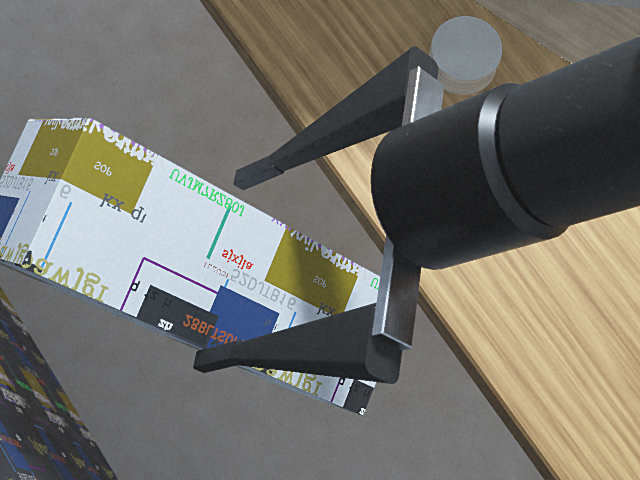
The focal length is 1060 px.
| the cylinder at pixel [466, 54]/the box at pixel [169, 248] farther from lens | the cylinder |
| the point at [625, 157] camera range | 32 cm |
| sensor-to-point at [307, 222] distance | 143 cm |
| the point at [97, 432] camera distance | 135 cm |
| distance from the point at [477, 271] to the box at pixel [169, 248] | 23 cm |
